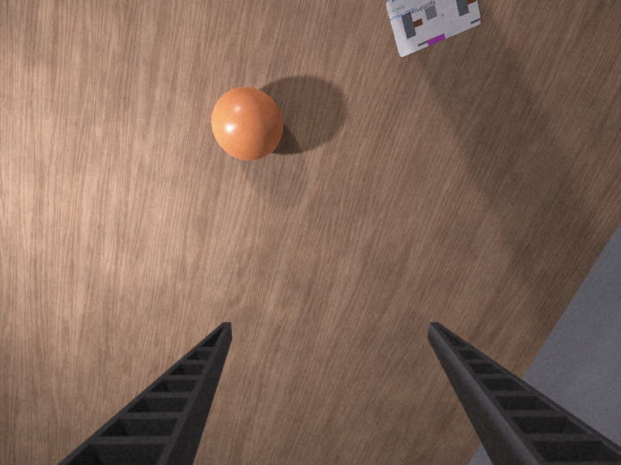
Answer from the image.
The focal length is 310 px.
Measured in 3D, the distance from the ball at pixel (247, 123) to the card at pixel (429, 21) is 0.217m.
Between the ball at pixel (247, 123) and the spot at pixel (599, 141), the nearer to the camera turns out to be the ball at pixel (247, 123).
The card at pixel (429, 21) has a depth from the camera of 0.320m.
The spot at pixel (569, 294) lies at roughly 0.413m from the camera.
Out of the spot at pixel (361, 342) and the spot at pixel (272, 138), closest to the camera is the spot at pixel (272, 138).
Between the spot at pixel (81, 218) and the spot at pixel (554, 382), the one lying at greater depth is the spot at pixel (554, 382).
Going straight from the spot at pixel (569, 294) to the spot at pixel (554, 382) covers 1.565m.
